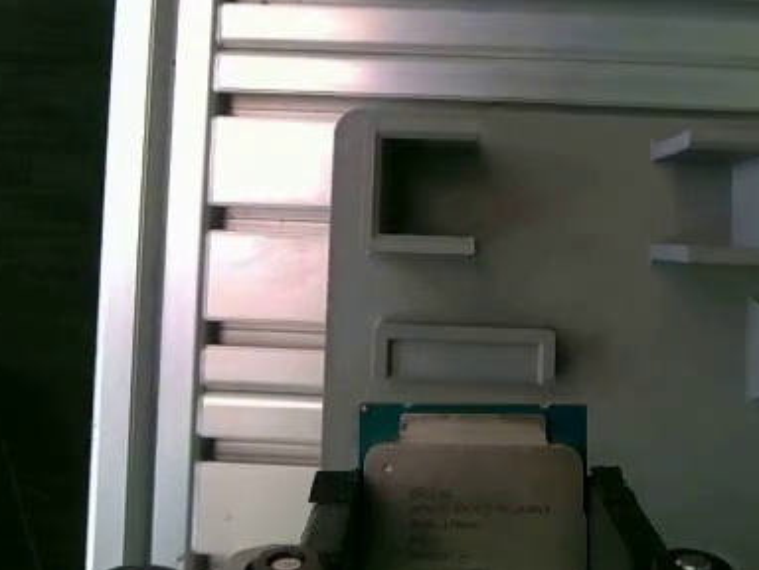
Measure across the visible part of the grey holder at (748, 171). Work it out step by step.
Physical size: about 3.8 cm
Edges: (725, 131), (725, 264)
Size in pixels = 264 - 131 = 133 px
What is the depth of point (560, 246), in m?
0.26
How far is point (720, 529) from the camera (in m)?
0.26
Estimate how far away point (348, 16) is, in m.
0.28
